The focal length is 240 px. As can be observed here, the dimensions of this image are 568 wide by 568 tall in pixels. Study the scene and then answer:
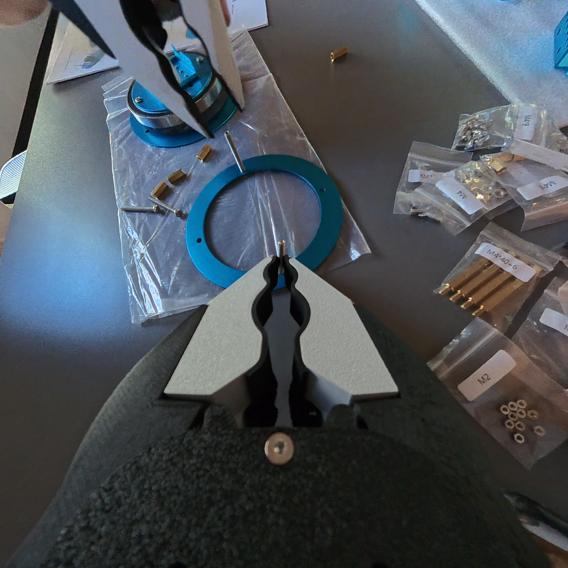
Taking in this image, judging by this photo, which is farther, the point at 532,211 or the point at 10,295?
the point at 10,295

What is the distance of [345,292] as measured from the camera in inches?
6.02

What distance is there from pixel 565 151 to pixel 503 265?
93 mm

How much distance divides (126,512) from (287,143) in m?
0.229

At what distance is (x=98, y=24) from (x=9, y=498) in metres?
0.286

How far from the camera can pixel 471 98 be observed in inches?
7.38

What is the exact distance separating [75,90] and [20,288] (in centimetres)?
25.6

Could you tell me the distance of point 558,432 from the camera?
11.1 cm

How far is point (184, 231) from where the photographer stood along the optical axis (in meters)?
0.190

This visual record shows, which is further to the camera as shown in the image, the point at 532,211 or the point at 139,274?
the point at 139,274

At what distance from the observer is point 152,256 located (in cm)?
18.7

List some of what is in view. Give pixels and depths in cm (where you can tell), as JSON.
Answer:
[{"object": "blue flat ring", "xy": [196, 224]}, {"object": "lone standoff", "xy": [339, 56], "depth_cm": 22.6}, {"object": "small screw", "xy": [281, 247], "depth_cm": 13.7}, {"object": "clear plastic bag", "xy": [147, 245]}]

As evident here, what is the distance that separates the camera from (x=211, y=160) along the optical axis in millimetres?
211

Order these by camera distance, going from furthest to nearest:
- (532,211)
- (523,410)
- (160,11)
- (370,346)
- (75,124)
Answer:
(75,124) > (160,11) > (532,211) > (523,410) > (370,346)

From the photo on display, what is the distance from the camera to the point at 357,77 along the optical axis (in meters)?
0.216

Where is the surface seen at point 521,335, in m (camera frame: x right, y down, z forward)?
(0.126, 0.028, 0.127)

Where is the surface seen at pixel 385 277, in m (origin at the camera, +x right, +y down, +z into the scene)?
(0.064, -0.004, 0.152)

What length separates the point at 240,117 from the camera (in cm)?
22.4
